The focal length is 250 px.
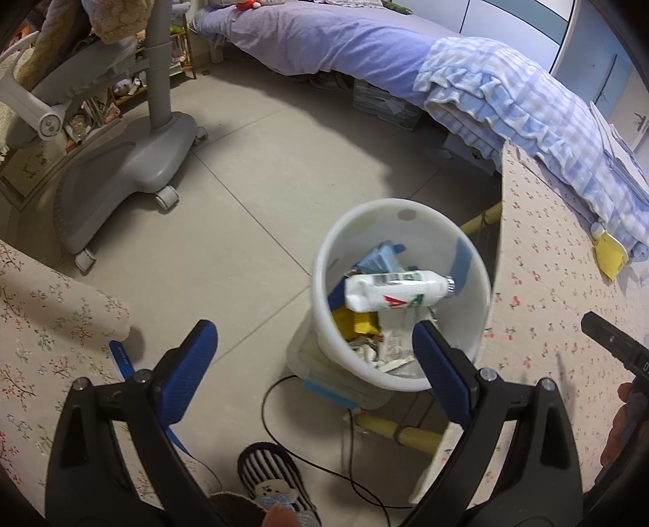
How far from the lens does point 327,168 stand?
0.69 meters

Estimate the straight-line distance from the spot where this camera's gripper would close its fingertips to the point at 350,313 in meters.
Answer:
0.16

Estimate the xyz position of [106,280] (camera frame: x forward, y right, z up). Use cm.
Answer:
(48.7, -54.9, -6.7)

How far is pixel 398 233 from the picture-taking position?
286mm

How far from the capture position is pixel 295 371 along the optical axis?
337 millimetres

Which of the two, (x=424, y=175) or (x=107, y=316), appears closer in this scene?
(x=107, y=316)

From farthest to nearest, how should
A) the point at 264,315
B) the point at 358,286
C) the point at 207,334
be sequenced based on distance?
1. the point at 264,315
2. the point at 358,286
3. the point at 207,334

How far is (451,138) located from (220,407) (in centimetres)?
107.4

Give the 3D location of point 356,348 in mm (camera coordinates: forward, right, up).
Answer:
(286, 51, -114)

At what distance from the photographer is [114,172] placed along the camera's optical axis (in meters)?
0.52

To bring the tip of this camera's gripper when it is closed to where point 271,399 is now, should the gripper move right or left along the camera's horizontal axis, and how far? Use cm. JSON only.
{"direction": "left", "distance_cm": 8.2}

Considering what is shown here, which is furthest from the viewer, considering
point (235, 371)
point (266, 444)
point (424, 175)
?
point (424, 175)

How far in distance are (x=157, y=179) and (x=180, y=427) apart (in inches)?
23.43

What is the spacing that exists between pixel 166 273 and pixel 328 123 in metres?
0.71

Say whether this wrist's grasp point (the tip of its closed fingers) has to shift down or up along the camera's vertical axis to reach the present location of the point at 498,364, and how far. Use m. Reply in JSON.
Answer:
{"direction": "down", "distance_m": 0.066}

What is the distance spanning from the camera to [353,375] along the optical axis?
1.092 ft

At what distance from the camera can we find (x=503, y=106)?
317 millimetres

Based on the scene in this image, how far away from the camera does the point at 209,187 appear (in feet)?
2.09

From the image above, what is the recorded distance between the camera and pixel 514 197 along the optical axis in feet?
0.89

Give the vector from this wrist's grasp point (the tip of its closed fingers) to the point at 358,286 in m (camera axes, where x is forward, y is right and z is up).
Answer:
(0.112, 0.044, 0.004)

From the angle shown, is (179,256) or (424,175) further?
(424,175)

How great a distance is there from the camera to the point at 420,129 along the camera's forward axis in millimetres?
849

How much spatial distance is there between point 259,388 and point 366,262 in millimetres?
328

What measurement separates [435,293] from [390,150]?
0.67 meters

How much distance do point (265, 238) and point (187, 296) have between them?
0.22m

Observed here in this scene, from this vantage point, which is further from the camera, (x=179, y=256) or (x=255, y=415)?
(x=179, y=256)

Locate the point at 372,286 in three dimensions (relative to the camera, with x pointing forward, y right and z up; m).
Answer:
(0.239, 0.056, -0.030)
